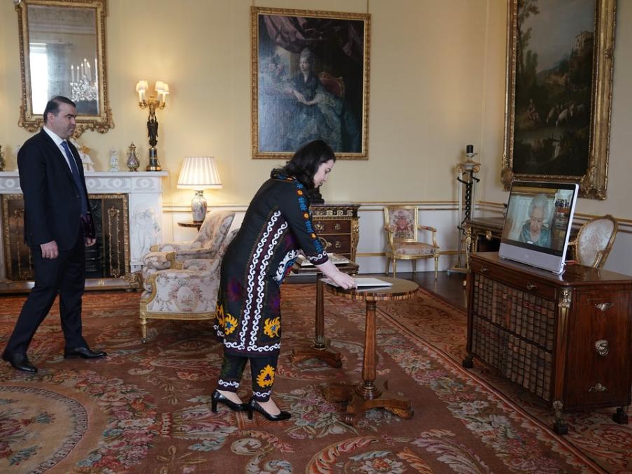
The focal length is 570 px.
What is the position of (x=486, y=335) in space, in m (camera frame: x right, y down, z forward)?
(1.21, 0.70, 4.07)

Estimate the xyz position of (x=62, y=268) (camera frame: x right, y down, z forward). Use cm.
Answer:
(-188, 24, 424)

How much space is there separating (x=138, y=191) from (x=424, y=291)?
146 inches

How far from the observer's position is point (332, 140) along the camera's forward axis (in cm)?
793

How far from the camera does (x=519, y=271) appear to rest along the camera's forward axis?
11.9ft

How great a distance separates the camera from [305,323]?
18.2 feet

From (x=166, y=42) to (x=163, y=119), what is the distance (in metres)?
0.97

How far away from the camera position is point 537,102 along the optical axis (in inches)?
273

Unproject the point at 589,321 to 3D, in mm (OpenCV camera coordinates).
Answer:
(1564, 482, 3277)

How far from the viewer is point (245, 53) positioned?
24.9 feet

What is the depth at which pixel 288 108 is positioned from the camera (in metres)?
7.74

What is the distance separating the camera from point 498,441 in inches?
125

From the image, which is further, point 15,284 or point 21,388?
point 15,284

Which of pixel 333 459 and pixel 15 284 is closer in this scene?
pixel 333 459

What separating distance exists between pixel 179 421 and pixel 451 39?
22.2 ft

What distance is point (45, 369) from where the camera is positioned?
4.24 meters

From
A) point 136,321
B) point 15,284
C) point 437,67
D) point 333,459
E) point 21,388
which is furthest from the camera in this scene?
point 437,67

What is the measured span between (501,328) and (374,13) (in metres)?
5.49

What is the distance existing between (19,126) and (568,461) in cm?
691

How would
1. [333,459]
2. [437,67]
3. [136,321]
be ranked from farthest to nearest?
1. [437,67]
2. [136,321]
3. [333,459]

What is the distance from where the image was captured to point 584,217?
241 inches

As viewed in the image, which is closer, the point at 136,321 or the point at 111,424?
the point at 111,424

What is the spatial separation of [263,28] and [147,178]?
251 cm
